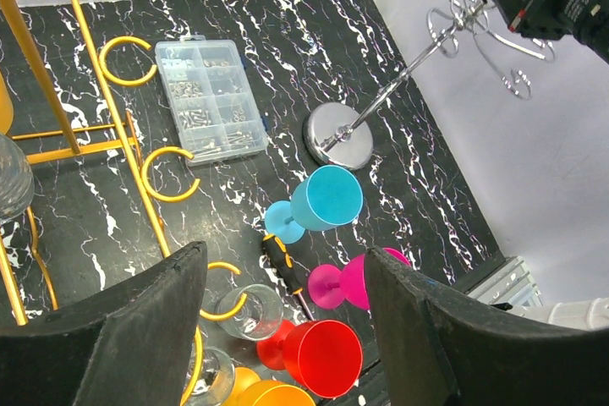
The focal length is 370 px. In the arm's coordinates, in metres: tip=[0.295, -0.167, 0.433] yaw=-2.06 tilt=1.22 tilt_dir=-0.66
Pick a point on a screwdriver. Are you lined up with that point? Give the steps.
Screwdriver: pixel (274, 249)
Going straight down, the gripper lands at: (162, 301)
Gap right in the image ≈ 0.158 m
Gap up in the image ≈ 0.083 m
Image right, in the arm's axes = (cos(yaw), sin(yaw)) = (cos(-2.06), sin(-2.06)) = (-0.470, -0.883)
Image up, in the arm's axes = (-sin(yaw), cos(yaw)) = (0.883, -0.470)
Move = gap right · image right + gap up · image up = 0.158 · (-0.470, -0.883) + 0.083 · (0.883, -0.470) = (-0.001, -0.179) m
Goal = tip + move = (0.295, -0.167) + (-0.001, -0.179) = (0.294, -0.346) m
Length of the move = √((-0.001)² + (-0.179)²) = 0.179 m
Lined up (within 0.02 m)? 0.179 ≥ 0.02, so no
